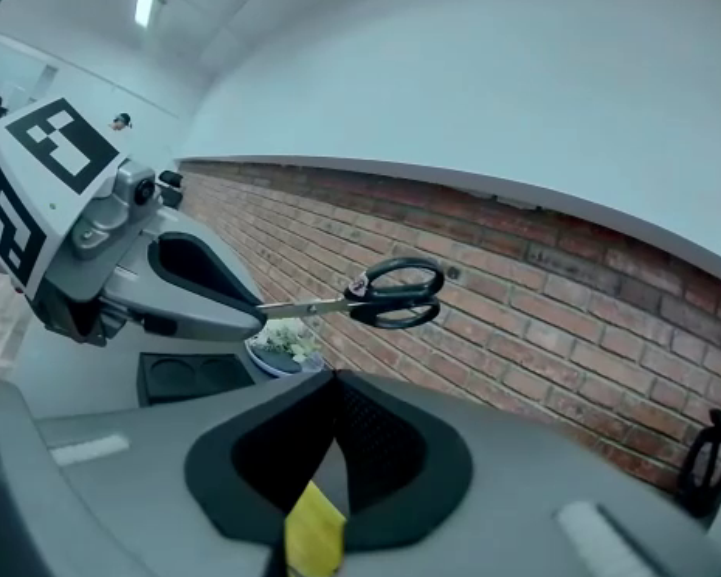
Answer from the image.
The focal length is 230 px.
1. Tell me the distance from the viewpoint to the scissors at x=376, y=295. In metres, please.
0.155 m
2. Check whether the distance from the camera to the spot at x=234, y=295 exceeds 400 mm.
No
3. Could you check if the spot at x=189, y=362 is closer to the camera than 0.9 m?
Yes
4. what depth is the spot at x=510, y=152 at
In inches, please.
17.5 in
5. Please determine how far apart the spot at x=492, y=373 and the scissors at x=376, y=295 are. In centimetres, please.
54.8 cm
